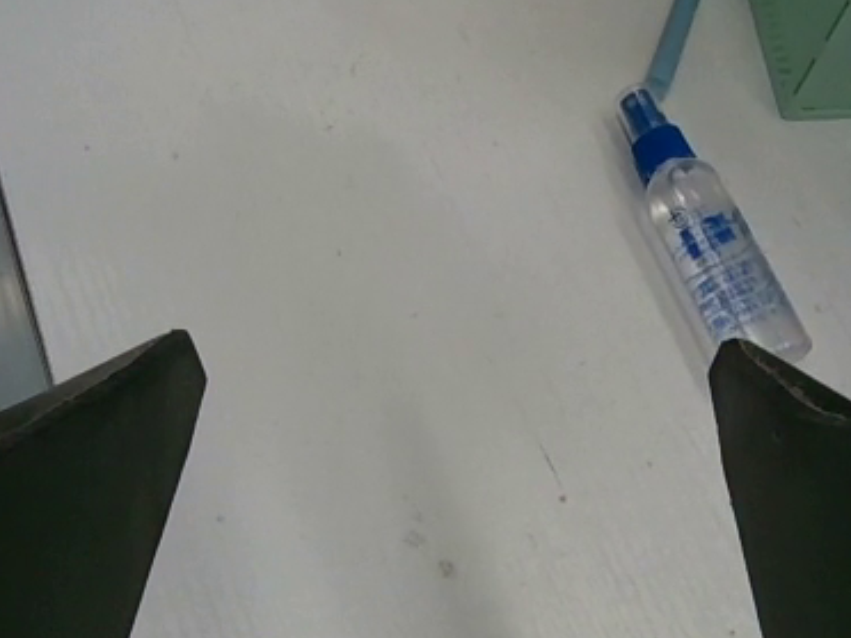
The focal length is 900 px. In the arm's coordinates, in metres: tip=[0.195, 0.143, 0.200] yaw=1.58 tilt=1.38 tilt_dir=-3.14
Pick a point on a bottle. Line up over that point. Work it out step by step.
Bottle: pixel (721, 248)
Where the gripper would land: (435, 559)
Offset right in the image ≈ 0.104 m
Offset up in the image ≈ 0.112 m
Image right, in the arm's axes = (cos(yaw), sin(yaw)) = (cos(1.58), sin(1.58)) = (-0.009, 1.000)
Image up, in the arm's axes = (-sin(yaw), cos(yaw)) = (-1.000, -0.009)
Move = offset right × image right + offset up × image up = 0.104 × (-0.009, 1.000) + 0.112 × (-1.000, -0.009) = (-0.113, 0.103) m
New position = tip + move = (0.195, 0.143) + (-0.113, 0.103) = (0.082, 0.246) m
Distance to move = √((-0.113)² + 0.103²) = 0.153 m
Lined up before the move (within 0.02 m)? 0.153 ≥ 0.02, so no
